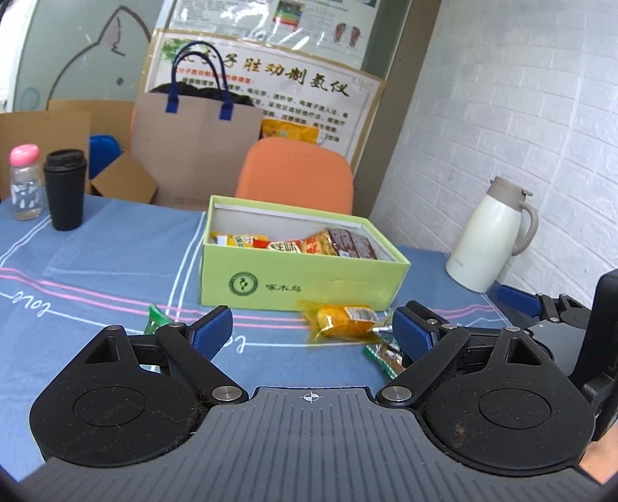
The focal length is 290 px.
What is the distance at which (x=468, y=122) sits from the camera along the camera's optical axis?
2.552ft

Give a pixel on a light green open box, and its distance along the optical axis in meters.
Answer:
(301,284), 0.361 meters

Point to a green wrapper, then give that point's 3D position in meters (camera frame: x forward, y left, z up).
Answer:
(157, 317), at (0.243, 0.155, -0.074)

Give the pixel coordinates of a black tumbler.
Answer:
(64, 189)

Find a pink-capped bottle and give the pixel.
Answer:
[26,182]

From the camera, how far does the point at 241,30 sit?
85.5cm

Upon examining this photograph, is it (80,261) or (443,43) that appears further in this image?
(443,43)

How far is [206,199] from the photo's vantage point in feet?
2.94

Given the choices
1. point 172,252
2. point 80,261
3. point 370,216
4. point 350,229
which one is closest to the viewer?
point 80,261

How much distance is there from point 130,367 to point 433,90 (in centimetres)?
120.7

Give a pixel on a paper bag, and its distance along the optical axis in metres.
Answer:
(193, 135), 0.801 metres

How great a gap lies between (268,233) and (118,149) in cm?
62.8

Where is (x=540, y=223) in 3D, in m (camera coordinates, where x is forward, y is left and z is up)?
(0.524, -0.526, 0.043)

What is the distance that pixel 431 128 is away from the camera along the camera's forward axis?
3.175ft

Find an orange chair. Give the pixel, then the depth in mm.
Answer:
(296, 174), 839 mm

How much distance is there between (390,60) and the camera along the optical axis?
101.5 centimetres

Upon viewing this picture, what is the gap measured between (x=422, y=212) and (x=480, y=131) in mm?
363

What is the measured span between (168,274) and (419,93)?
3.774ft

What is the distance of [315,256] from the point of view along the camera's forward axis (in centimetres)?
34.6

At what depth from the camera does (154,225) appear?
18.10 inches

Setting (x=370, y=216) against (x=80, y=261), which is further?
(x=370, y=216)

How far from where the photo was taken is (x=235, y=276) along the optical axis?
328mm

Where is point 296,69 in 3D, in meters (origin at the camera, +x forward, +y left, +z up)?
(0.977, 0.077, 0.668)
